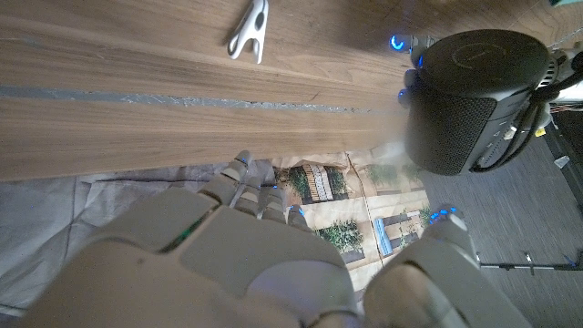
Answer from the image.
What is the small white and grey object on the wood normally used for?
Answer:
It looks like a clothes peg, which is used to hold laundry on a line.
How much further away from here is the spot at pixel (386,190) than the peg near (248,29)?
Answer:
approximately 25.9in
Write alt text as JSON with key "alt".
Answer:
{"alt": "View past a robot hand of a wooden surface with a small clip, a black mesh-covered device with a cable, and printed fabric below."}
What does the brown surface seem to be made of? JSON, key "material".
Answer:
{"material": "wood or wood-look laminate"}
